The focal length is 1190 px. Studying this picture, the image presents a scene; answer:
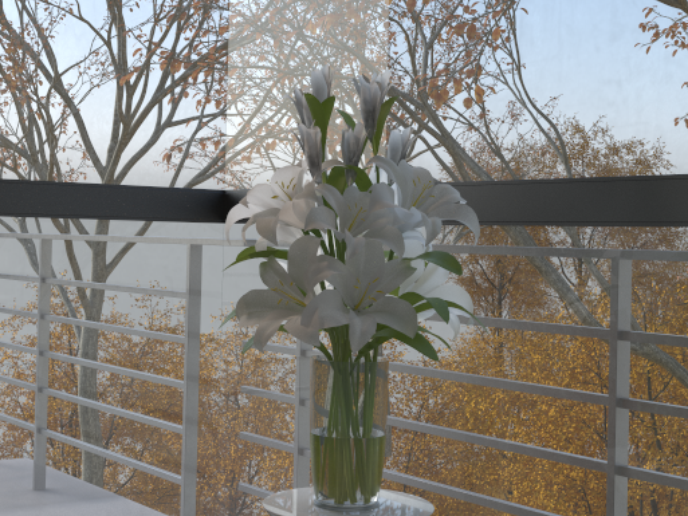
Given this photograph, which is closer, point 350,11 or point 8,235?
point 8,235

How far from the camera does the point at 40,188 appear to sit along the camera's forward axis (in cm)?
298

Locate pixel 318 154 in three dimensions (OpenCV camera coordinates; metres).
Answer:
(-0.04, -0.18, 2.04)

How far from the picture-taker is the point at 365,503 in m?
2.10

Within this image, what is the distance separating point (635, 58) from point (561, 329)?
220cm

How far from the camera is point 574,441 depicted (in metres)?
36.7

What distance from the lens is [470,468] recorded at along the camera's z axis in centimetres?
5117

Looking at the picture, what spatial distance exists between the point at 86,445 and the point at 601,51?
5510mm

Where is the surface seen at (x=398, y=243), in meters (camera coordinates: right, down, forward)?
(0.09, -0.03, 2.00)

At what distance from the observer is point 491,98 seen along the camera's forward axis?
4.64 m

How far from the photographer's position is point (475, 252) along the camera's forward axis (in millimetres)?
6690

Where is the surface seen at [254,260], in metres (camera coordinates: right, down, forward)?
(-0.43, 0.01, 5.73)

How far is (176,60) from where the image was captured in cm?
1463

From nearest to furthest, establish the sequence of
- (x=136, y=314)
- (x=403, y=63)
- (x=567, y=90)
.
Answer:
(x=567, y=90)
(x=403, y=63)
(x=136, y=314)

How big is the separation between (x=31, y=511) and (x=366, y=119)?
6736mm

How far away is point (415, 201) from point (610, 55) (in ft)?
7.95

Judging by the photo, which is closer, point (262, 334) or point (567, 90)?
point (262, 334)

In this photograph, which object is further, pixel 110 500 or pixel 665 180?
pixel 110 500

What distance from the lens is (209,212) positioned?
3292 mm

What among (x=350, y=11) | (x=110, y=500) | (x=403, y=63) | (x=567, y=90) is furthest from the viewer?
(x=350, y=11)

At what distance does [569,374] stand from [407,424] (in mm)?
32430

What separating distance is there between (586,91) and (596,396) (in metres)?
2.02

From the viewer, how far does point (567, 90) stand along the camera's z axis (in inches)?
172
